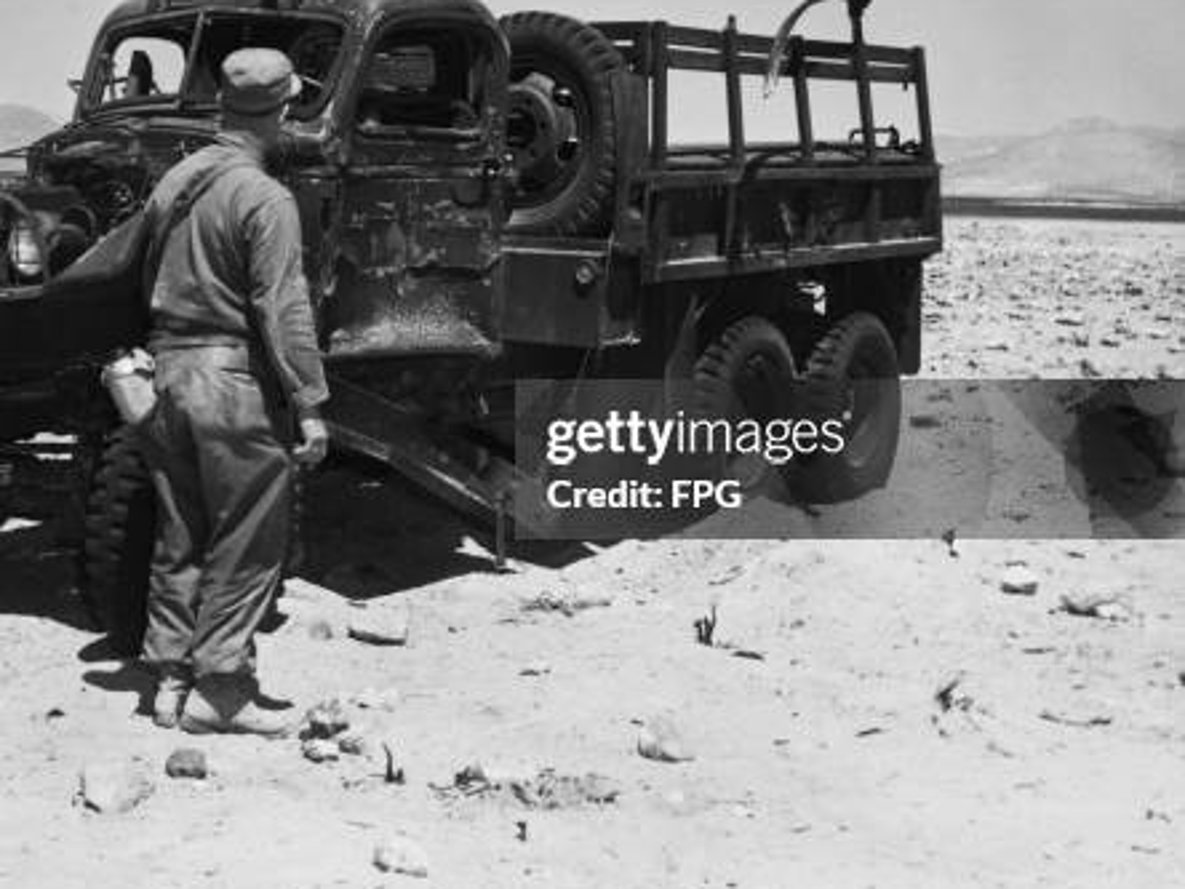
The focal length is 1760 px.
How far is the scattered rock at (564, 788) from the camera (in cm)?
441.8
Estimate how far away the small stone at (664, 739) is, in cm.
476.6
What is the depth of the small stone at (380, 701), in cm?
517.2
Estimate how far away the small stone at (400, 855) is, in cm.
391.8
